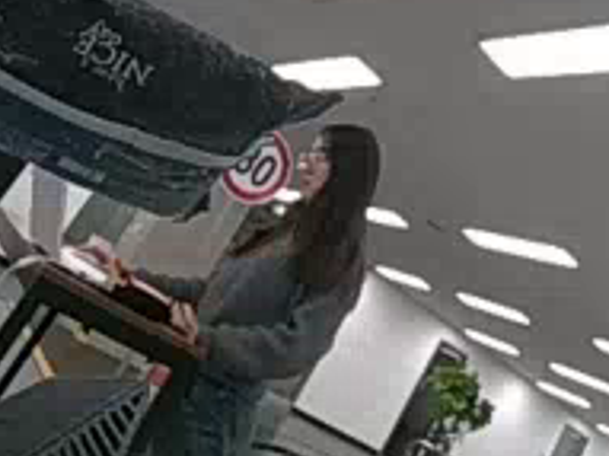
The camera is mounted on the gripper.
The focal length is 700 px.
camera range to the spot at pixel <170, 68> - 0.2 meters
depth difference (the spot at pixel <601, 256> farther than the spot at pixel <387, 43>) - 1.1 meters
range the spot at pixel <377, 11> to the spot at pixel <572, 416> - 5.5 meters
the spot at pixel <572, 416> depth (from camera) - 7.3 meters
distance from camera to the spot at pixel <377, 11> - 3.6 meters
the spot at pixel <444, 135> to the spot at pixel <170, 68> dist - 4.5 meters
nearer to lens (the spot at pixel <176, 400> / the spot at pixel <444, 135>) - the spot at pixel <176, 400>
